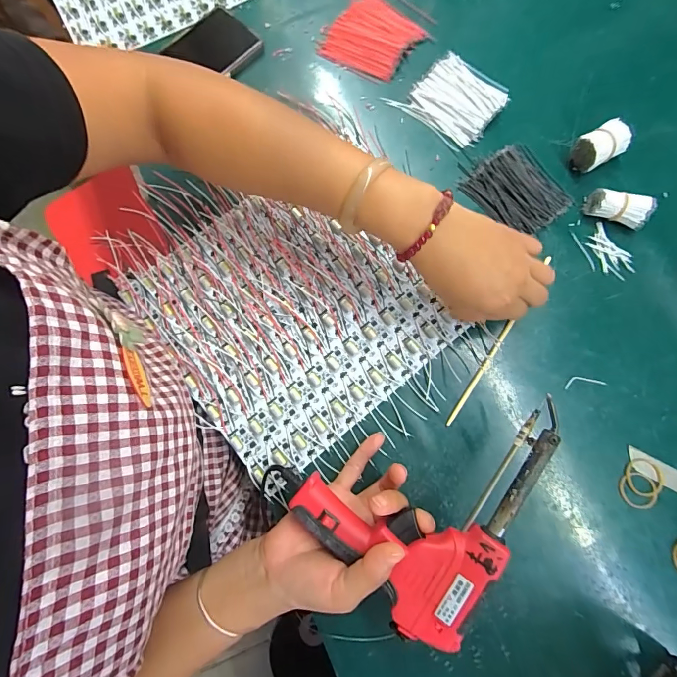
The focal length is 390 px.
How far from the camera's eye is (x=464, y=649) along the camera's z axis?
314 millimetres

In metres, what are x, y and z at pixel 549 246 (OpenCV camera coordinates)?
(0.208, -0.091, 0.380)

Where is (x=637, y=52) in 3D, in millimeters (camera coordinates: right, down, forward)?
(322, -307, 415)

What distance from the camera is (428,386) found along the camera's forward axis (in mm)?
353

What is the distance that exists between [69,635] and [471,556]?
0.236m

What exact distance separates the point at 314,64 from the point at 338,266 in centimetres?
24.7

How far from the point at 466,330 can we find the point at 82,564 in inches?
12.88

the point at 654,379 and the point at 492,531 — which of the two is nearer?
the point at 492,531

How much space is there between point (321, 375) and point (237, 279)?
0.410 ft

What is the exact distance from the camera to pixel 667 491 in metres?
0.333

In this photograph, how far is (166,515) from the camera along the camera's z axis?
0.244 metres

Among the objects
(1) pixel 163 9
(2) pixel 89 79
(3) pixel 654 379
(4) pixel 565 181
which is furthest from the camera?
(1) pixel 163 9

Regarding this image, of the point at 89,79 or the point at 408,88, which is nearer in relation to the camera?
the point at 89,79

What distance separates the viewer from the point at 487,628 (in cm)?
31.5

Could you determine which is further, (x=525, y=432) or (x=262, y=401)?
(x=262, y=401)

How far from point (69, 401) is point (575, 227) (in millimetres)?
442

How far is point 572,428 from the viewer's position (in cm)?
34.5

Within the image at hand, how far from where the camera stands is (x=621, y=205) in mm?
366

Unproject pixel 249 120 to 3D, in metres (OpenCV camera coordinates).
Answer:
(-0.063, -0.155, 0.274)

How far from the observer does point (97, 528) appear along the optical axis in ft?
0.652

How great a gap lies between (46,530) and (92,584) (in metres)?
0.039

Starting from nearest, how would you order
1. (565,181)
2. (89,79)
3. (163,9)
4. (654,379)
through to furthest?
1. (89,79)
2. (654,379)
3. (565,181)
4. (163,9)

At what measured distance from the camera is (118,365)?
0.230 metres
